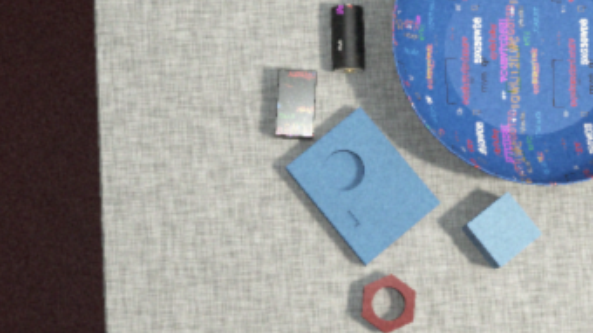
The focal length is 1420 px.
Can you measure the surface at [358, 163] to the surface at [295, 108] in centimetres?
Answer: 6.4 centimetres
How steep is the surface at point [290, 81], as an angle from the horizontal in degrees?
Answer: 0 degrees
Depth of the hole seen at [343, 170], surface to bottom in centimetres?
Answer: 1.1 centimetres
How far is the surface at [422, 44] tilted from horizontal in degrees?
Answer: 44 degrees
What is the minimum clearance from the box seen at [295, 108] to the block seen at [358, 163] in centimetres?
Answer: 0.4 centimetres
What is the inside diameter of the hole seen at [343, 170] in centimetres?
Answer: 3.2 centimetres
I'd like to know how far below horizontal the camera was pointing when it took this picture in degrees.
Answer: 84 degrees
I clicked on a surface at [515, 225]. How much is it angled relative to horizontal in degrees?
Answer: 0 degrees
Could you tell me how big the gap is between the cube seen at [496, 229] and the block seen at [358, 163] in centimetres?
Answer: 2.4 centimetres
